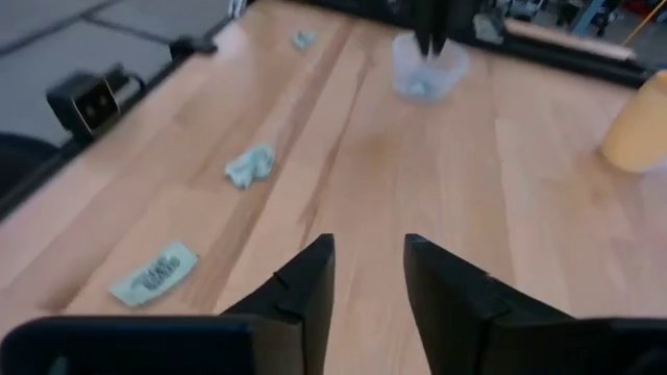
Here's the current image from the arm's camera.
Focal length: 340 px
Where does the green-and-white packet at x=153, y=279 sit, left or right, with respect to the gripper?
Pretty sure it's left.
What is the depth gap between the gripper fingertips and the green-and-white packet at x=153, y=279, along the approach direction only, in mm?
Close to 111 millimetres.
